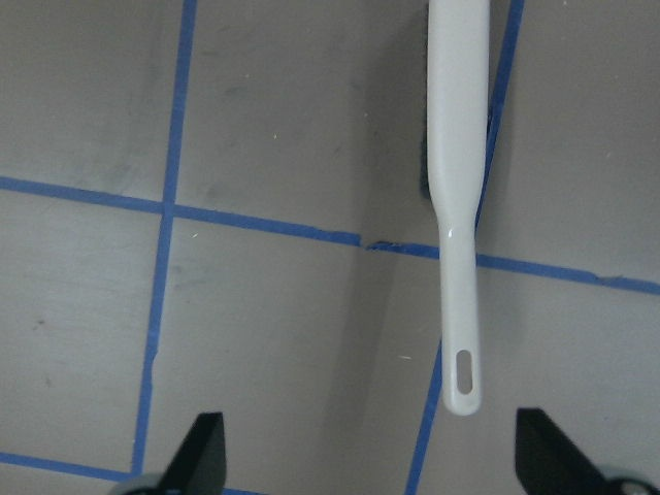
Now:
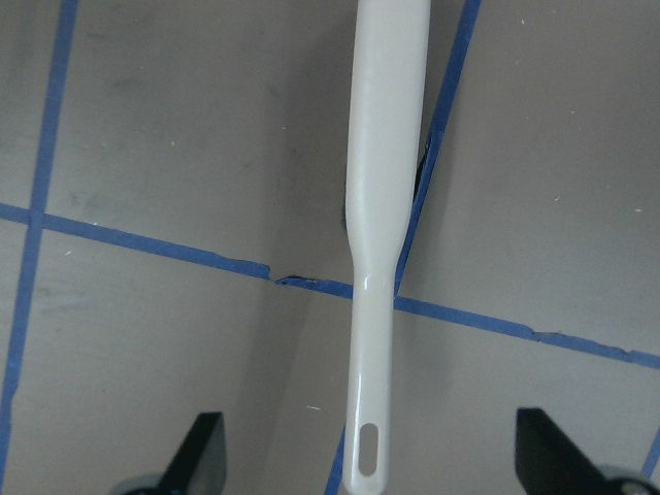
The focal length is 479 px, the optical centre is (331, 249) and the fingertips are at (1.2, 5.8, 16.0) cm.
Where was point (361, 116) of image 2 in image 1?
[437, 94]
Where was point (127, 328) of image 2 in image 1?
[244, 296]
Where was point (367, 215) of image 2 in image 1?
[447, 175]
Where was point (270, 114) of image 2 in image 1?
[354, 104]
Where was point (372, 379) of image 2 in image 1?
[463, 314]
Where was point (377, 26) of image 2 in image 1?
[449, 19]
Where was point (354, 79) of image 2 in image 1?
[429, 65]
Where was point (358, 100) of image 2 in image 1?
[433, 81]
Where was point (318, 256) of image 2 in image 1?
[401, 222]
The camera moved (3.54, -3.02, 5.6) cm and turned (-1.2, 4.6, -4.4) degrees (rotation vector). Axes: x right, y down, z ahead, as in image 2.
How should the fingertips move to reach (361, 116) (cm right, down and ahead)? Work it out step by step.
Match in image 1: (437, 94)
Lens distortion: small
Corrected for the turn = (437, 94) rotated by (1.2, -4.6, 4.4) degrees = (410, 92)
Disparity in x = 410 - 361 = 49 px
Pixels from centre = 410 - 331 = 79 px
Depth = (focal length * move right - pixels from centre * move ahead) / disparity = (479 * 3.54 - 79 * 5.6) / 49 = (1695.66 - 442.4) / 49 = 1253.26 / 49 = 25.6 cm
Right of the camera = (x - centre x) * depth / focal length = (361 - 331) * 25.6 / 479 = 1.6 cm
Down from the camera = (y - centre y) * depth / focal length = (116 - 249) * 25.6 / 479 = -7.1 cm
Offset = (right, down, depth) - fingertips = (1.6, -7.1, 25.6) - (1.2, 5.8, 16.0) = (0.4, -12.9, 9.6) cm
Would closing now pinch that exact spot? no
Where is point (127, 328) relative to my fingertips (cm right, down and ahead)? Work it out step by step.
Match in image 1: (244, 296)
Lens distortion: small
Corrected for the turn = (244, 296) rotated by (1.2, -4.6, 4.4) degrees = (201, 278)
Disparity in x = 201 - 127 = 74 px
Pixels from centre = 201 - 331 = -130 px
Depth = (focal length * move right - pixels from centre * move ahead) / disparity = (479 * 3.54 - (-130) * 5.6) / 74 = (1695.66 - (-728)) / 74 = 2423.66 / 74 = 32.8 cm
Right of the camera = (x - centre x) * depth / focal length = (127 - 331) * 32.8 / 479 = -14.0 cm
Down from the camera = (y - centre y) * depth / focal length = (328 - 249) * 32.8 / 479 = 5.4 cm
Offset = (right, down, depth) - fingertips = (-14.0, 5.4, 32.8) - (1.2, 5.8, 16.0) = (-15.2, -0.4, 16.8) cm
Would closing now pinch that exact spot? no
